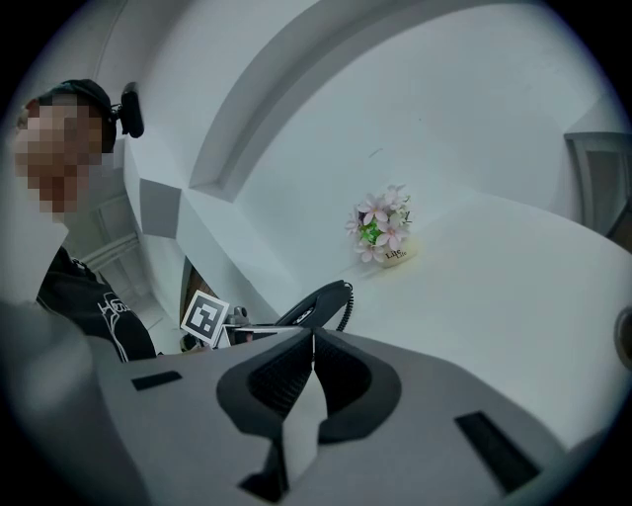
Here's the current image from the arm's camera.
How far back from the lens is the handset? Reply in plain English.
The depth is 23.6cm.
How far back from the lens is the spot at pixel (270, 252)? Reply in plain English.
66.4cm from the camera.
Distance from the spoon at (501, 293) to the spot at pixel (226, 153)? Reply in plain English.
I don't see any spoon in this image.
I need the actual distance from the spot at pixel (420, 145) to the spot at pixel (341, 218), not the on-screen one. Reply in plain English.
Somewhere around 33.6cm.
